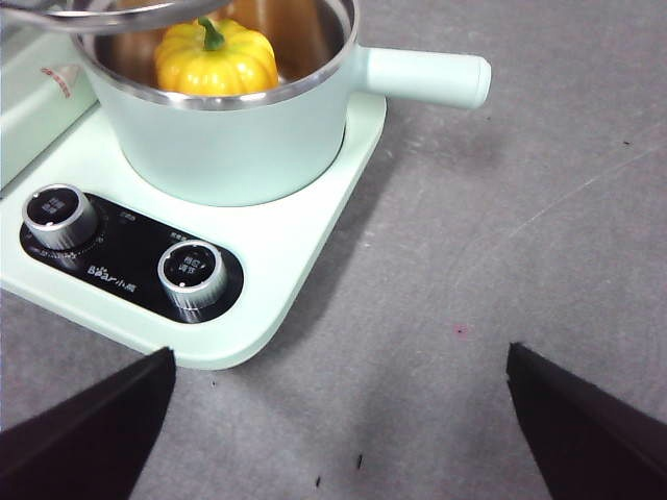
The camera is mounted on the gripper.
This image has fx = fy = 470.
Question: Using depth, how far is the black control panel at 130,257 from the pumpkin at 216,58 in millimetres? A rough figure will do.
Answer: Roughly 131 mm

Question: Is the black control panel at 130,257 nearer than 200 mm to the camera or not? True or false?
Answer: False

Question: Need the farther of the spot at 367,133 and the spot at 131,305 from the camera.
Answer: The spot at 367,133

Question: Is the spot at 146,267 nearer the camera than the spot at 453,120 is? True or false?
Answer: True

